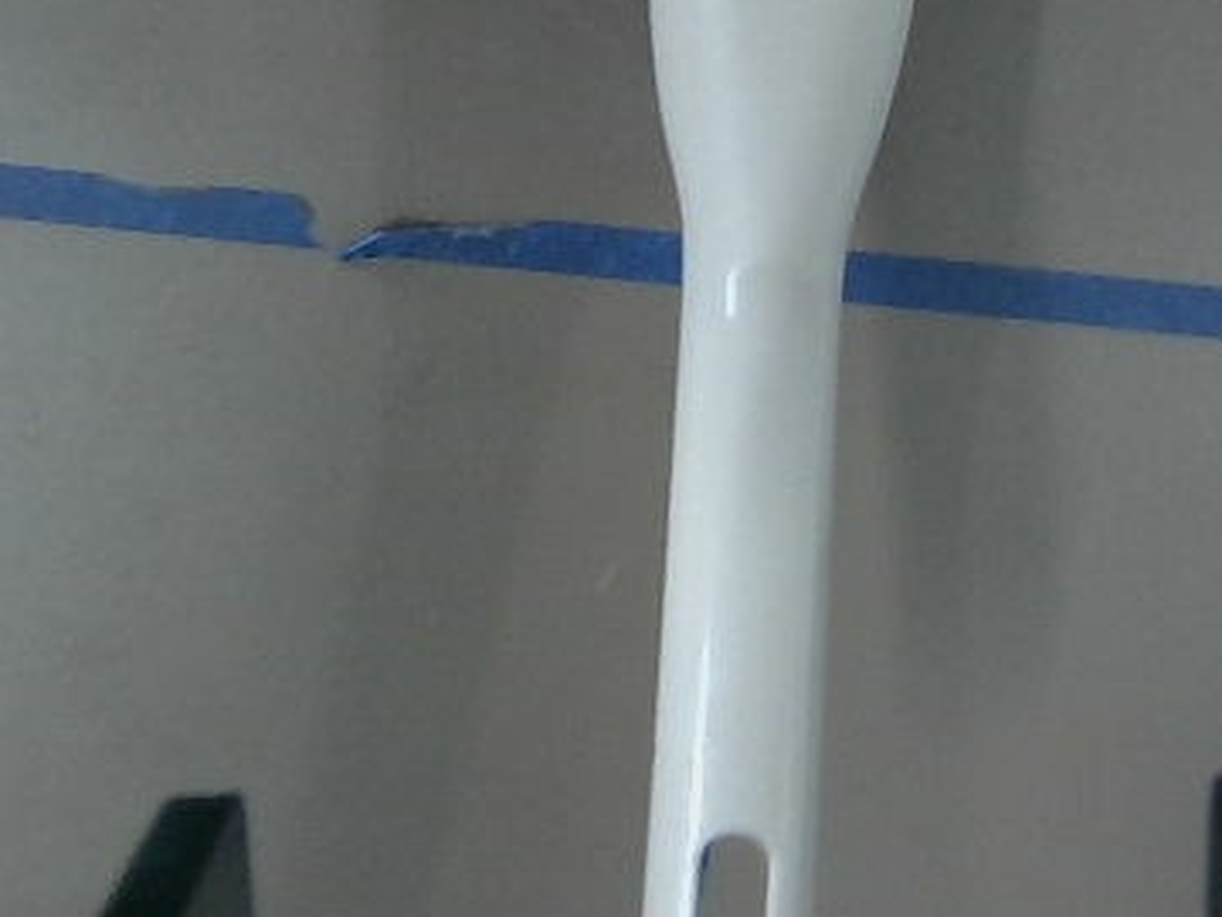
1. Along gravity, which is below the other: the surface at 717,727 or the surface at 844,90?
The surface at 844,90 is lower.
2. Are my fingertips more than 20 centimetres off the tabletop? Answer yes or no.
No
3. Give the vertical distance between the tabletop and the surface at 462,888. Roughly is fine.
Its height is 0 centimetres.
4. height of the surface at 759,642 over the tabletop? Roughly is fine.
Its height is 7 centimetres.
